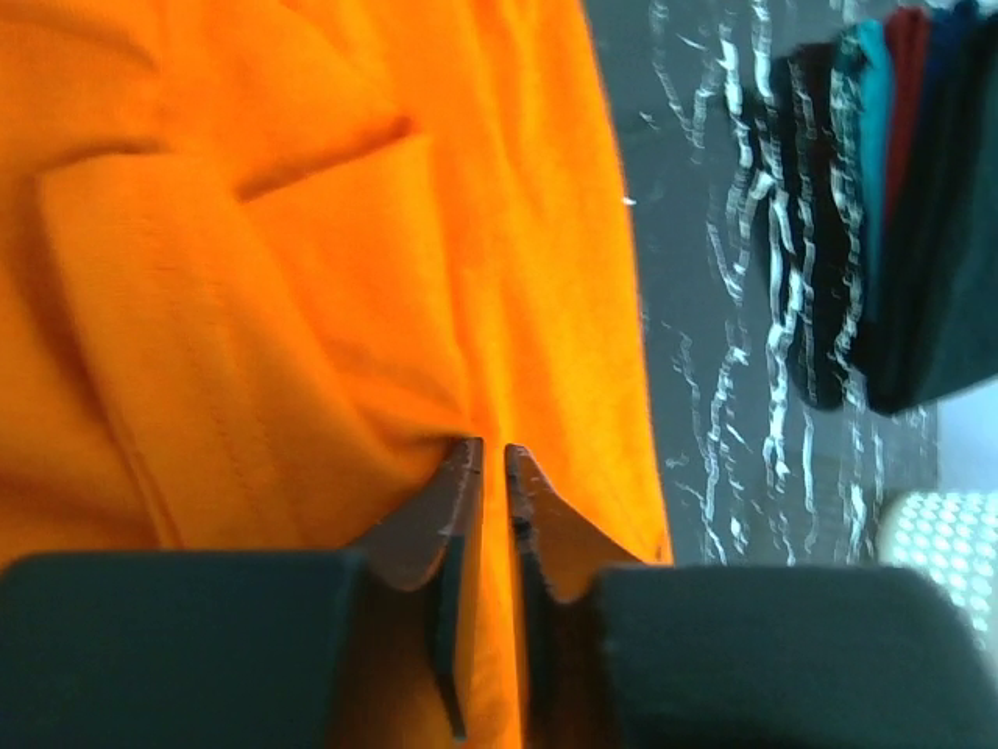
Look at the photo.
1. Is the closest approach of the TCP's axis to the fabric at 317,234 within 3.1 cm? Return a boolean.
false
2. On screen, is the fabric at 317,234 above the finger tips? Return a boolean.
True.
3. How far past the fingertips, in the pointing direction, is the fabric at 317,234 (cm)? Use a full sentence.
Moving straight along its axis, the tool tip reaches the level of the fabric at 317,234 after 2.3 cm.
